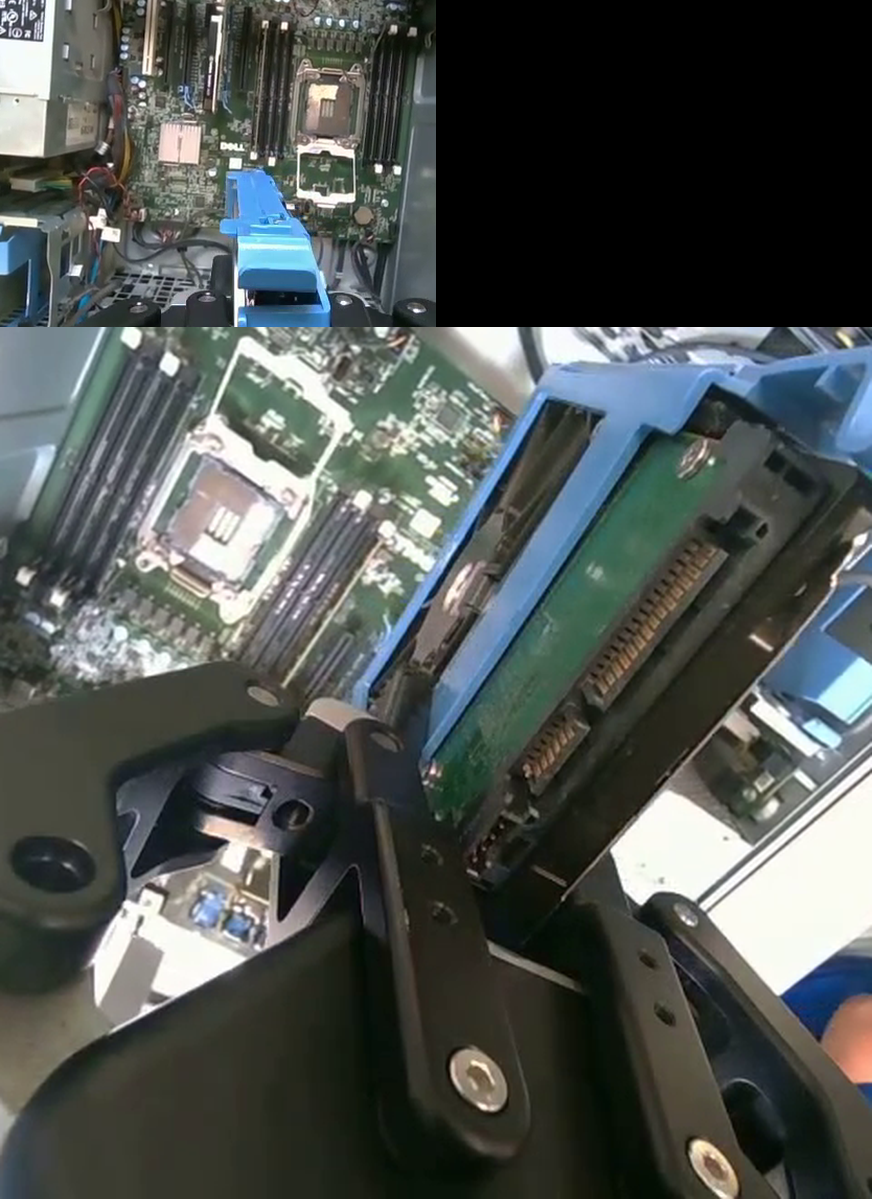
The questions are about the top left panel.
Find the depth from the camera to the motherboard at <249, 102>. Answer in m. 0.45m
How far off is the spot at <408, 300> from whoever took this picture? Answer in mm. 120mm
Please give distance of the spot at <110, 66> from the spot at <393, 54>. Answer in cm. 31cm
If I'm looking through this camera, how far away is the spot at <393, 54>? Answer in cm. 44cm
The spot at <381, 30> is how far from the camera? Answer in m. 0.44m
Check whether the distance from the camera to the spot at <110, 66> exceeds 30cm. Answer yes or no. Yes
